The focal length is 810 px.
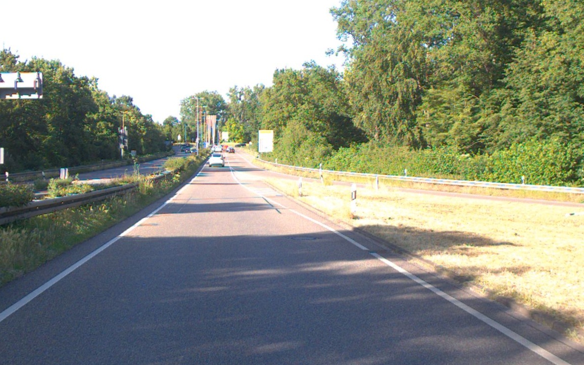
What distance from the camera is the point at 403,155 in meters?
65.2

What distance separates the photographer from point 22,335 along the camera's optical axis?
7.32 metres

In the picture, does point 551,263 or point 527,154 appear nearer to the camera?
point 551,263

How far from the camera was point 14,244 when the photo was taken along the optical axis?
1198cm

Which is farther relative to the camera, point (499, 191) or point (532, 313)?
point (499, 191)

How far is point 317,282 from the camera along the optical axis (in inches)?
433

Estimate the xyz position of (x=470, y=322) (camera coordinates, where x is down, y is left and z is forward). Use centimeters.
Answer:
(135, -181, 838)

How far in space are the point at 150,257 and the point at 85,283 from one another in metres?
3.29

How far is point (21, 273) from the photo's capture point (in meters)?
11.3

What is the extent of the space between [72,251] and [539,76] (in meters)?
62.8

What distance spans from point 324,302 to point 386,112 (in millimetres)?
67036

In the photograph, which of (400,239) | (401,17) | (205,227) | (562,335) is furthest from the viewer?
(401,17)

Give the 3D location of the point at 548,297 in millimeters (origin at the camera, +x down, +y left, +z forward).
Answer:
(1251, -2909, 9458)

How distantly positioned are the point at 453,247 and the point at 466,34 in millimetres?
59397

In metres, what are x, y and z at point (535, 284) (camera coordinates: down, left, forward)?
(1.26, -3.17, 10.82)

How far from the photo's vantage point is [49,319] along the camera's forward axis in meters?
8.07

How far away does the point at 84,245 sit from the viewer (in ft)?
50.8

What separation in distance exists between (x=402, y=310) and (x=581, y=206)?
3263 cm

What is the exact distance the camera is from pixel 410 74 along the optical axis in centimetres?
7608

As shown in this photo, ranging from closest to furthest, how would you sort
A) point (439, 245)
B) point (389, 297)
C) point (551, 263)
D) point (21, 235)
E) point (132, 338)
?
point (132, 338)
point (389, 297)
point (21, 235)
point (551, 263)
point (439, 245)

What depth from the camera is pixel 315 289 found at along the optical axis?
10.3 m

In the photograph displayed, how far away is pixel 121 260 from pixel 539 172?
42.0 meters
